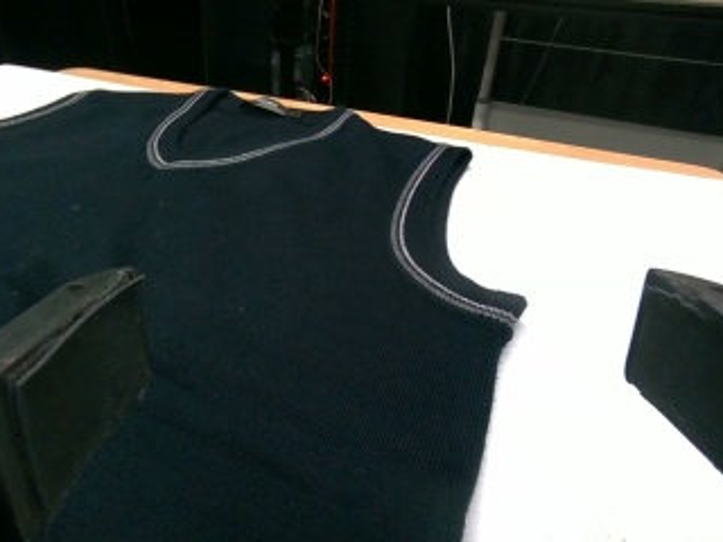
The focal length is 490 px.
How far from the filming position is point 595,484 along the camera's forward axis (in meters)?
0.162

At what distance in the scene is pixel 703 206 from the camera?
33.4 centimetres

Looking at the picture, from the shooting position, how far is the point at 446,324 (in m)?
0.216

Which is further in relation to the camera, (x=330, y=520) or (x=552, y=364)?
(x=552, y=364)

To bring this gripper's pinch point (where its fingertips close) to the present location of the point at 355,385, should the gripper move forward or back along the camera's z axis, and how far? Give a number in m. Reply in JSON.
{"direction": "forward", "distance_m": 0.073}

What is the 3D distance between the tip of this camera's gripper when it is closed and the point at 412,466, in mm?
75

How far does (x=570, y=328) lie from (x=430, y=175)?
0.156 metres

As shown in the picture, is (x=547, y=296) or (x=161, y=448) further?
(x=547, y=296)

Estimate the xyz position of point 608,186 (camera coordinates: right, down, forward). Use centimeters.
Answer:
(17.8, -6.1, 35.8)

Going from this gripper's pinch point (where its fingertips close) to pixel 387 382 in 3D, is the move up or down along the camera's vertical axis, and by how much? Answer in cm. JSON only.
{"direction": "down", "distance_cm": 3.6}

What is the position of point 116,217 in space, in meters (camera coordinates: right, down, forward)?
(-0.139, -0.030, 0.273)

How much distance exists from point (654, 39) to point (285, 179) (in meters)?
1.628

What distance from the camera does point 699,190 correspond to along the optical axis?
0.355m

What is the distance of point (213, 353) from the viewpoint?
19.5cm

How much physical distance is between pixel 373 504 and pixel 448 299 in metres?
0.106

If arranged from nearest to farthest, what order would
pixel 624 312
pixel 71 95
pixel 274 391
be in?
pixel 274 391, pixel 624 312, pixel 71 95

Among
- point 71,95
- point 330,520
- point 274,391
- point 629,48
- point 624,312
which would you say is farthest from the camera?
point 629,48

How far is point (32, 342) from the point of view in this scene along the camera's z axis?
63mm

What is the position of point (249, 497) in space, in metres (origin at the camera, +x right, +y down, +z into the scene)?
(-0.034, 0.069, 0.148)

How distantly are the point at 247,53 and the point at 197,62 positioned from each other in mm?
164

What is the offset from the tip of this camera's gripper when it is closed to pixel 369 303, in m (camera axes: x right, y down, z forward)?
(-0.002, 0.008, 0.111)

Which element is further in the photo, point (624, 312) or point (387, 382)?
point (624, 312)

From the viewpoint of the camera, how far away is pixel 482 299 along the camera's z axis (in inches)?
9.14

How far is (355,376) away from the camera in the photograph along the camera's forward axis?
7.45 inches

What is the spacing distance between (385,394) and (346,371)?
18mm

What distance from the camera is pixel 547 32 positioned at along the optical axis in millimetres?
1566
